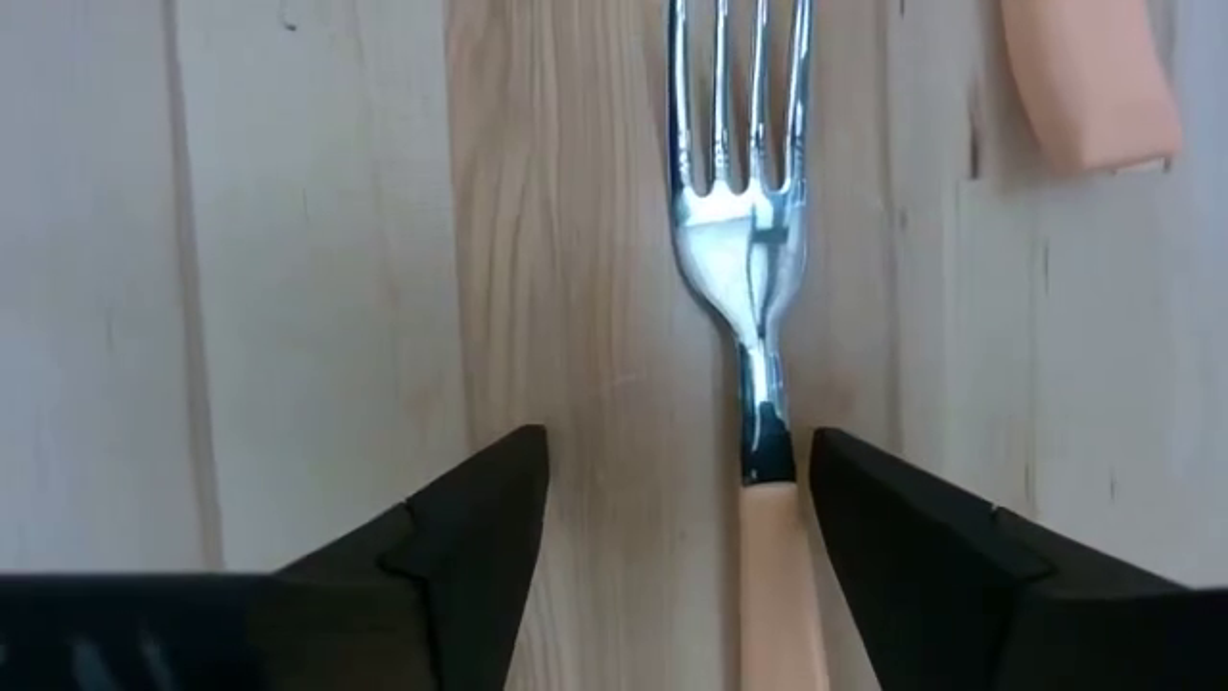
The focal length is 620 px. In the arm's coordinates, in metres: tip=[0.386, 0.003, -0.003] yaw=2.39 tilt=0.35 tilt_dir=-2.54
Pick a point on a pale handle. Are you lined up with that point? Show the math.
Pale handle: at (781, 640)
Going straight down, the gripper lands at: (682, 454)
Error right in the picture ~ 0.015 m
Error up in the picture ~ -0.031 m
Picture right, in the arm's axes = (cos(yaw), sin(yaw)) = (cos(2.39), sin(2.39)) = (-0.731, 0.683)
Picture up, in the arm's axes = (-sin(yaw), cos(yaw)) = (-0.683, -0.731)
Move = error right * picture right + error up * picture up = 0.015 * (-0.731, 0.683) + (-0.031) * (-0.683, -0.731) = (0.010, 0.033) m
New position = tip + move = (0.386, 0.003) + (0.010, 0.033) = (0.396, 0.036) m
Length of the move = sqrt(0.010**2 + 0.033**2) = 0.034 m
Lined up (within 0.02 m)? 0.034 >= 0.02, so no
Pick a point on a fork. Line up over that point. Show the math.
Fork: at (739, 229)
Going straight down, the gripper lands at: (682, 454)
Error right in the picture ~ 0.008 m
Error up in the picture ~ 0.039 m
Picture right, in the arm's axes = (cos(yaw), sin(yaw)) = (cos(2.39), sin(2.39)) = (-0.731, 0.683)
Picture up, in the arm's axes = (-sin(yaw), cos(yaw)) = (-0.683, -0.731)
Move = error right * picture right + error up * picture up = 0.008 * (-0.731, 0.683) + 0.039 * (-0.683, -0.731) = (-0.032, -0.023) m
New position = tip + move = (0.386, 0.003) + (-0.032, -0.023) = (0.354, -0.020) m
Length of the move = sqrt((-0.032)**2 + (-0.023)**2) = 0.039 m
Lined up already (within 0.02 m)? 0.039 >= 0.02, so no
